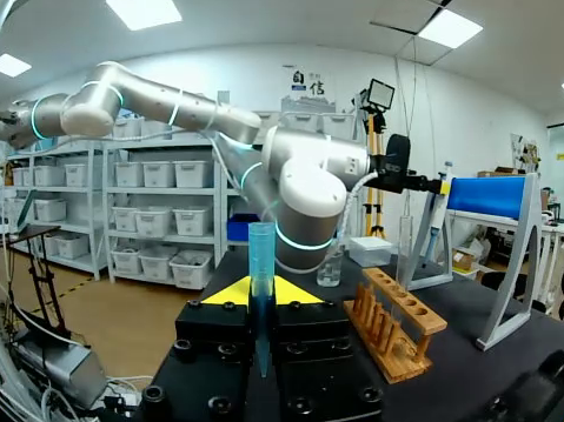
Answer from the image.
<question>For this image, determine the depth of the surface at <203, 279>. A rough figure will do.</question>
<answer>~2.0 meters.</answer>
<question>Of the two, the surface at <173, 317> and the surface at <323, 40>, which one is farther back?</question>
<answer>The surface at <323, 40>.</answer>
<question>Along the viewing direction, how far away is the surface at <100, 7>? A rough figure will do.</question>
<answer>~1.2 meters.</answer>
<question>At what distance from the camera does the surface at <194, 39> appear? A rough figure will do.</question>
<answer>~2.2 meters.</answer>
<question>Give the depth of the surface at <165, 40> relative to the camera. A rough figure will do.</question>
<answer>~2.1 meters.</answer>
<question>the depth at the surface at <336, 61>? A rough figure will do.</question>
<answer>~2.4 meters.</answer>
